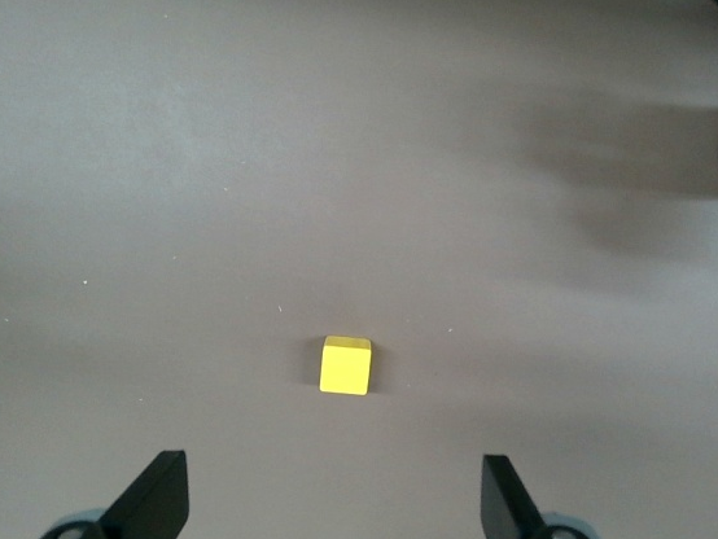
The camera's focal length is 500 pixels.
Pixel (99,421) has a depth from the camera of 58 centimeters.
The depth at pixel (591,45) is 53 centimeters.
By my estimate, pixel (125,95) is 55 centimeters from the camera.
Pixel (574,12) is at a depth of 52 centimeters.
The vector from pixel (622,496) to pixel (99,421) has a length of 62 centimeters.
